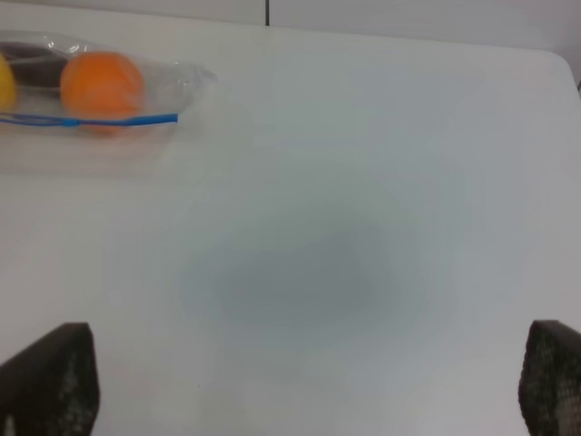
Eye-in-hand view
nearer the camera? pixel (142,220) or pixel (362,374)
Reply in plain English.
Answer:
Closer: pixel (362,374)
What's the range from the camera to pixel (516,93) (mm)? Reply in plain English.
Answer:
Roughly 629mm.
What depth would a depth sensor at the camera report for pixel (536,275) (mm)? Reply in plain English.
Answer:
I'd estimate 467mm.
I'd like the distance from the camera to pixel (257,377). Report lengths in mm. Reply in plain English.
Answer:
Close to 397mm.
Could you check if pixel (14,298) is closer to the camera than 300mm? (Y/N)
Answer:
N
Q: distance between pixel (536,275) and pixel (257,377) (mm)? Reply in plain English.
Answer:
They're about 249mm apart.
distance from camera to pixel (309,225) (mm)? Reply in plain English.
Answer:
488mm from the camera.
